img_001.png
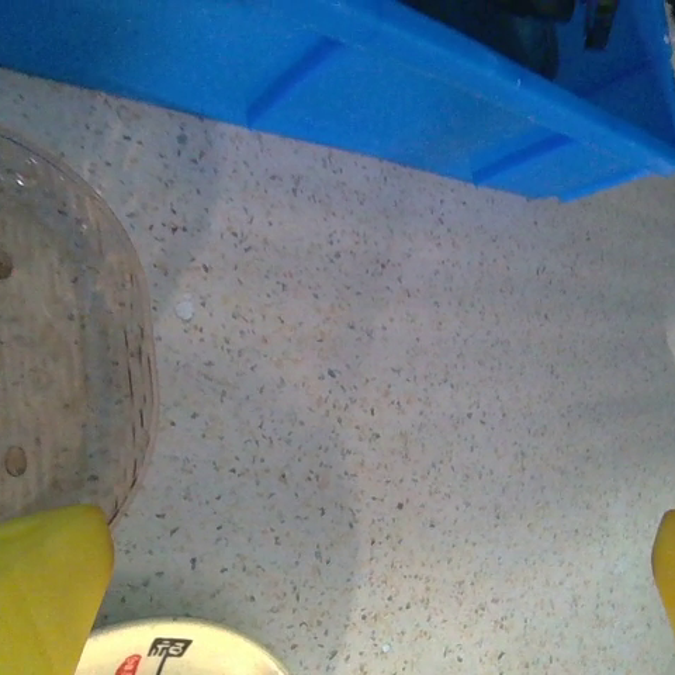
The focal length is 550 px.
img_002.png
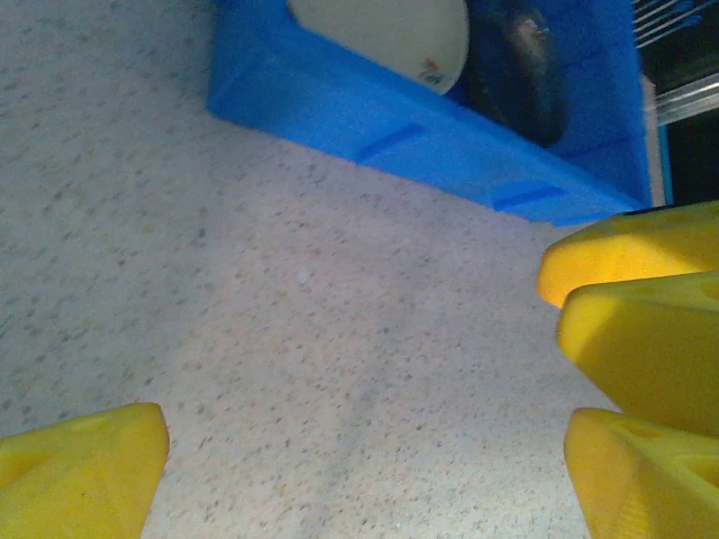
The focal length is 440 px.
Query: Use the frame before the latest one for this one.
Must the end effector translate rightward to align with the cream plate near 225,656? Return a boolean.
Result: False
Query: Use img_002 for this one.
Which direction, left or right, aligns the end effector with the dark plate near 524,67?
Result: Right
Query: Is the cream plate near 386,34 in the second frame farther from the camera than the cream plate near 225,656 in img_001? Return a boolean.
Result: True
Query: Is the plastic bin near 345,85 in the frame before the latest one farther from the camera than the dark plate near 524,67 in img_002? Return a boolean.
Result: False
